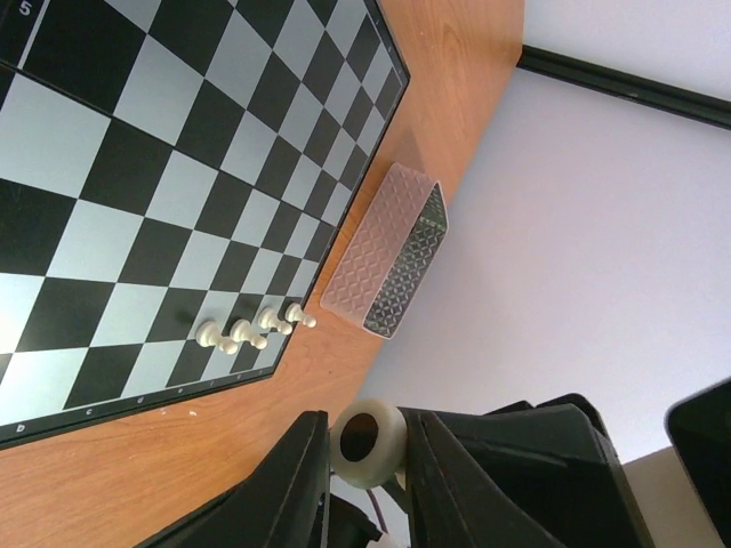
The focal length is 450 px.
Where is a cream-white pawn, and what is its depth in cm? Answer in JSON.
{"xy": [242, 331], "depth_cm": 29.8}
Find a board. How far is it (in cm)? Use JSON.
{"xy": [189, 142], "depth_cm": 19.7}
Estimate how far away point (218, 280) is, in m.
0.260
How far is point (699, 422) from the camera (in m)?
0.132
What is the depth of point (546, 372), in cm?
75.5
